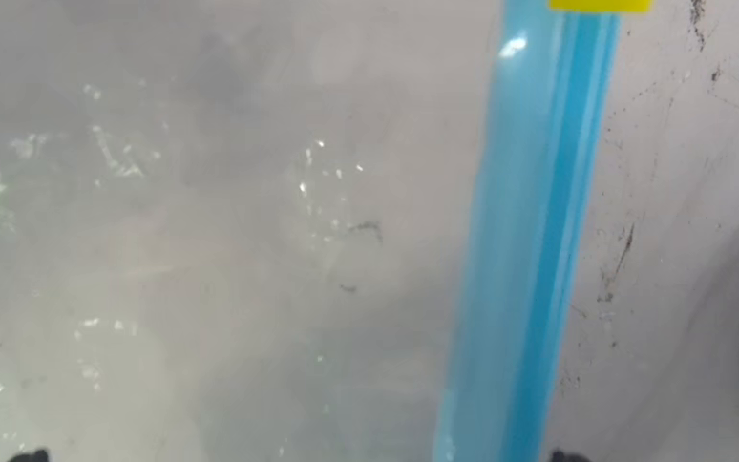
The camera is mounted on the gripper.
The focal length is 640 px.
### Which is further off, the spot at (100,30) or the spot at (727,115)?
It's the spot at (727,115).

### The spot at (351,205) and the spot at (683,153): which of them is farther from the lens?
The spot at (683,153) is further.

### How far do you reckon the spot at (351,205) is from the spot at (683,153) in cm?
~18.9 centimetres

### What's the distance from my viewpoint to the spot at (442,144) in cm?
The camera is 20.5 centimetres from the spot at (442,144).

